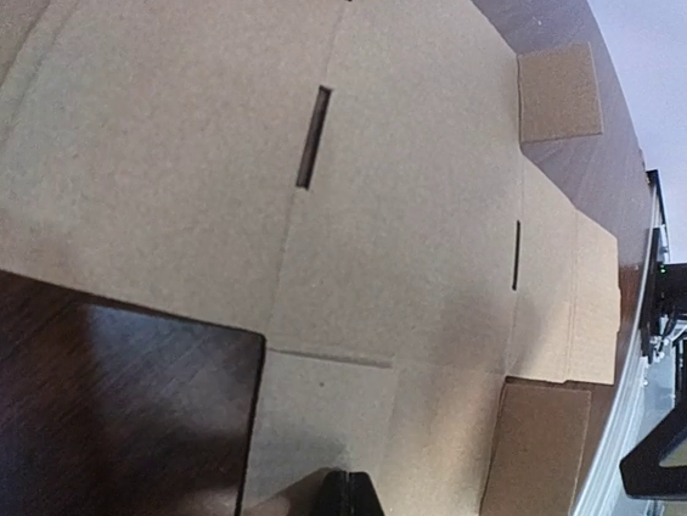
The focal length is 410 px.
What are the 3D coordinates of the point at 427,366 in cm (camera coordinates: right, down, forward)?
(2.3, 3.0, 10.9)

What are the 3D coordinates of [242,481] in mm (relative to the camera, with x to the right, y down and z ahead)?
(-21, 46, 74)

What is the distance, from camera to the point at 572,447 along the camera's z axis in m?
0.120

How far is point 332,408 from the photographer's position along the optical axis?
8.8 cm

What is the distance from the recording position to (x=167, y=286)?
66 mm

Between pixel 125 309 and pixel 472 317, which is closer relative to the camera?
pixel 125 309

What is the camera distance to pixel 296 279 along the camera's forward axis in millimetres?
82

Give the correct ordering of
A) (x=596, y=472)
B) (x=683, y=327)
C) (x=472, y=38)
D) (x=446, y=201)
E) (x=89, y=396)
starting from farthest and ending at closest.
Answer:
(x=683, y=327) > (x=596, y=472) > (x=472, y=38) > (x=446, y=201) > (x=89, y=396)

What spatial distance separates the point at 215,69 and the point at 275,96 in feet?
0.047

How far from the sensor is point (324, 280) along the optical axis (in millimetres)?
87

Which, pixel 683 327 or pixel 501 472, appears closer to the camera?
pixel 501 472

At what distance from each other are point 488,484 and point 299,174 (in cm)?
13.2

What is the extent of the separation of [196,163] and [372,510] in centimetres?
7.5

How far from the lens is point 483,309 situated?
0.422 feet

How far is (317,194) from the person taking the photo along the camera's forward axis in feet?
0.285

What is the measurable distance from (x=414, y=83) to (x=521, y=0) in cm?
15.2

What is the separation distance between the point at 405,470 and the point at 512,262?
0.084 metres

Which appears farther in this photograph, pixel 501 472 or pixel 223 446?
pixel 501 472

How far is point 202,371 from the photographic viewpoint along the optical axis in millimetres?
70

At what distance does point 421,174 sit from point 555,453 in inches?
4.27

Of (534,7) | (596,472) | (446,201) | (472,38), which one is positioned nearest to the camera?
(446,201)

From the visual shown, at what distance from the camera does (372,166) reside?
0.321ft

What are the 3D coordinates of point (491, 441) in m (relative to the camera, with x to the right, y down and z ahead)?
(0.055, 0.067, 0.135)
